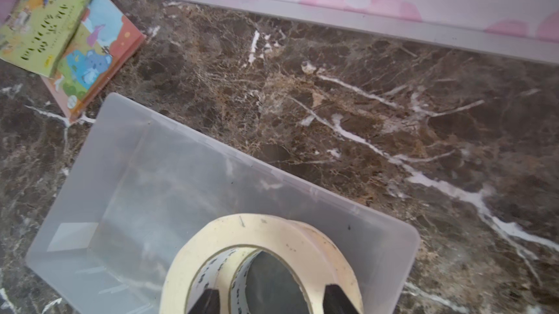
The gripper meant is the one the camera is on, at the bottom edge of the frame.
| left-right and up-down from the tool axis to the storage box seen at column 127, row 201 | 167 millimeters to the left; 51 millimeters down |
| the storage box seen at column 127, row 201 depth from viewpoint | 257 millimeters |
